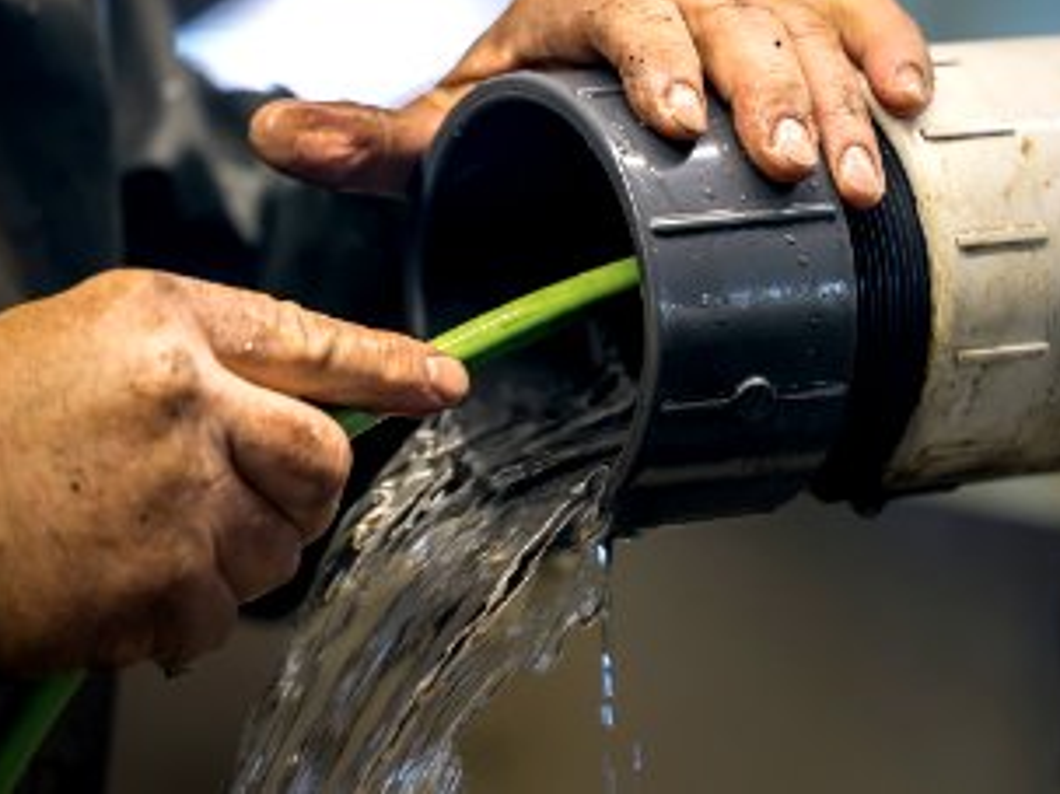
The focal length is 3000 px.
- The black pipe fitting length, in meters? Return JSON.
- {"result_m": 0.160}
